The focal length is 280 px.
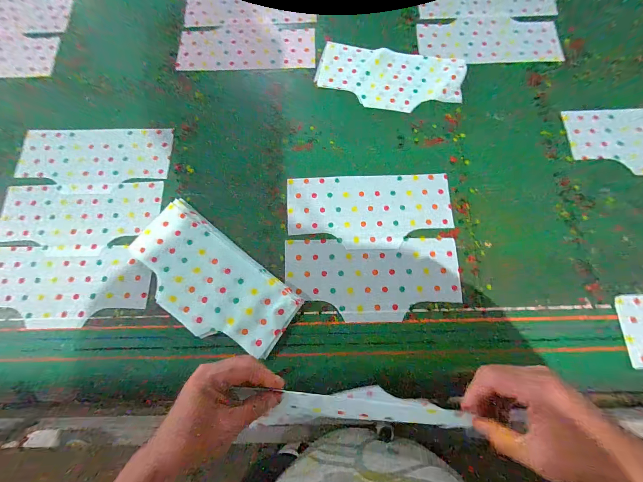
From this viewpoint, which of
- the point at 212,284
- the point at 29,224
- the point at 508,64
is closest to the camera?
the point at 212,284

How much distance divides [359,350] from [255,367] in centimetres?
17.9

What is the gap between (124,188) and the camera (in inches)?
20.60

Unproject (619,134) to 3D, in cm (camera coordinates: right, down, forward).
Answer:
(57.1, -20.5, 53.7)

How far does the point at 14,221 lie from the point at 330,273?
0.580 metres

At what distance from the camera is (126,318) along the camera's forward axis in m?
0.457

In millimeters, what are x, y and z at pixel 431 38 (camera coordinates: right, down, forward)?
(235, -435, 601)

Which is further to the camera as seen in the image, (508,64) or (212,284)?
(508,64)

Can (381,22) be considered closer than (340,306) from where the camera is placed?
No

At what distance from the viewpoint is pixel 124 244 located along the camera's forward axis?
48.6cm

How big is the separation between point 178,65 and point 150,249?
0.392m

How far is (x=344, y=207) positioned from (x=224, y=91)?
345mm

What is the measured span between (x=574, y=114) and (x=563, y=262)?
1.042 ft

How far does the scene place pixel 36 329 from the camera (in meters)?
0.451

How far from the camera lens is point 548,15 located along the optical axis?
629 mm

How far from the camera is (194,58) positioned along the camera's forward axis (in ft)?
1.942

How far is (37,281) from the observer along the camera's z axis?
0.484 meters

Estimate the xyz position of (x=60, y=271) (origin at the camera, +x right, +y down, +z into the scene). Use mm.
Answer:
(-453, 54, 486)

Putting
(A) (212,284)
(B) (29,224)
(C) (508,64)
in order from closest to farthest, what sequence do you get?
(A) (212,284) < (B) (29,224) < (C) (508,64)

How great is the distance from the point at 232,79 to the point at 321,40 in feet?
0.705

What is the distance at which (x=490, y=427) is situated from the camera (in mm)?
281

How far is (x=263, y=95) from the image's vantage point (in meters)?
0.563

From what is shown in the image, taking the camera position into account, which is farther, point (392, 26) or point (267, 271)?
point (392, 26)
